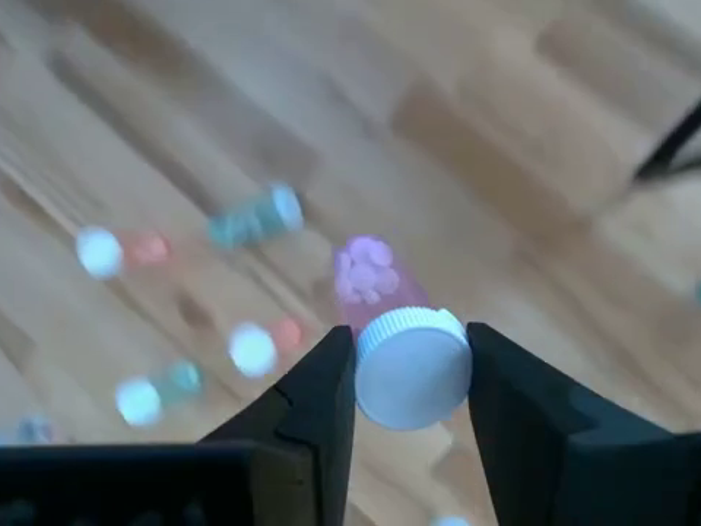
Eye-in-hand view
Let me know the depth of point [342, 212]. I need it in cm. ~32.8 centimetres
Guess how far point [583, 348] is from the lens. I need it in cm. ~29.7 centimetres
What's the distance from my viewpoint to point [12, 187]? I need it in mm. ~393 millimetres
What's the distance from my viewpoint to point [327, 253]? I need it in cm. ~33.2 centimetres
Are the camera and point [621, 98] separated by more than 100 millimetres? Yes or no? yes
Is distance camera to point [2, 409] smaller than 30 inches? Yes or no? yes
